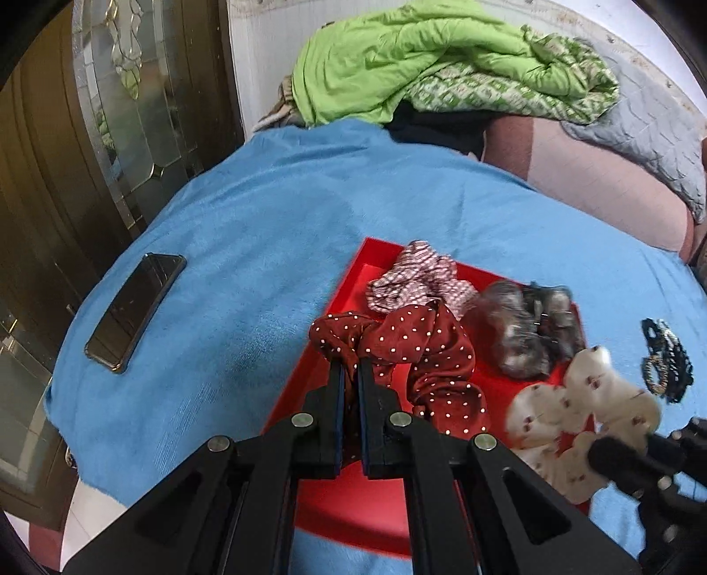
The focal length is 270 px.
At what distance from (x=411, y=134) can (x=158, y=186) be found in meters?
0.734

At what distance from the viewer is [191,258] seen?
0.932ft

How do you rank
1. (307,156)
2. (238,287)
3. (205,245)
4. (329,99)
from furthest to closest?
(329,99) > (307,156) > (205,245) > (238,287)

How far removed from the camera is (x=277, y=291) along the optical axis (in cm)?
25.3

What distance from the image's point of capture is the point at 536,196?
1.448ft

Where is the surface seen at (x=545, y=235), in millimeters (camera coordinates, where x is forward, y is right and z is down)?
(344, 307, -95)

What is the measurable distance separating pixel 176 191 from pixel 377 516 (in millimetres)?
950

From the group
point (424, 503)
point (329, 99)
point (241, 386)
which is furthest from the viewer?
point (329, 99)

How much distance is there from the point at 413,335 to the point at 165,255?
31.5cm

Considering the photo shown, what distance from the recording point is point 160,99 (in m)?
0.491

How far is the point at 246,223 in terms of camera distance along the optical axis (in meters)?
0.325

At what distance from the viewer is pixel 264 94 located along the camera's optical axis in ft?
2.663

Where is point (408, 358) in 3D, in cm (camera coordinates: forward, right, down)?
(11.3, 2.4, 2.7)

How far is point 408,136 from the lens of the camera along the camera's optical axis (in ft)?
1.714

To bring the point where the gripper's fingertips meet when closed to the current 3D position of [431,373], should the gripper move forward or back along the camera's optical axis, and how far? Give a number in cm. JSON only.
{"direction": "back", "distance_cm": 2.1}

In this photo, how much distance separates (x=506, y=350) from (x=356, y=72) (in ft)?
2.062

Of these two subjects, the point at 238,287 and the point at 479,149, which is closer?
the point at 238,287

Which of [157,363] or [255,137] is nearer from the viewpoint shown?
[157,363]

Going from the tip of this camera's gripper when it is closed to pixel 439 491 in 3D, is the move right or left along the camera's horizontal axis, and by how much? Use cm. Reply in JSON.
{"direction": "right", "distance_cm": 2.1}

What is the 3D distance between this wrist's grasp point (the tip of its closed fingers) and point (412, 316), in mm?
38

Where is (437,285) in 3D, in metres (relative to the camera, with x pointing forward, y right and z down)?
(0.218, 0.071, -0.009)

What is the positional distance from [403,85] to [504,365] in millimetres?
605

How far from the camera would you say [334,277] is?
26.4 centimetres

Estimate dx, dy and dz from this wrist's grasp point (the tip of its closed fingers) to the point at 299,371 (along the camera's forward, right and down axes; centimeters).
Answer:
(3.7, -3.3, 1.4)

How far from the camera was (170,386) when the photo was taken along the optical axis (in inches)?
7.15

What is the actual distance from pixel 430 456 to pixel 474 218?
0.366 meters

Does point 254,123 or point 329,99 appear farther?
point 254,123
